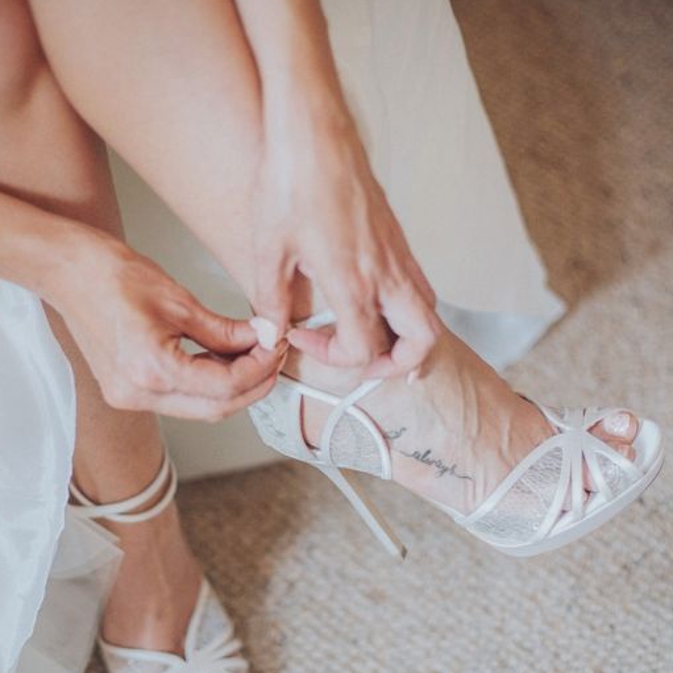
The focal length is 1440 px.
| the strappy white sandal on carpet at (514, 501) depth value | 820 mm |
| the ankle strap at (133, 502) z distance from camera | 890 mm |
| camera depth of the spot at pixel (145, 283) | 724 mm |
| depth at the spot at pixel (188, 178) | 733 mm |
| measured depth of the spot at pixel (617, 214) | 1132 mm |
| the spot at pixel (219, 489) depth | 1066 mm |
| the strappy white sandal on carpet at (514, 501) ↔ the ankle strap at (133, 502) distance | 231 mm |
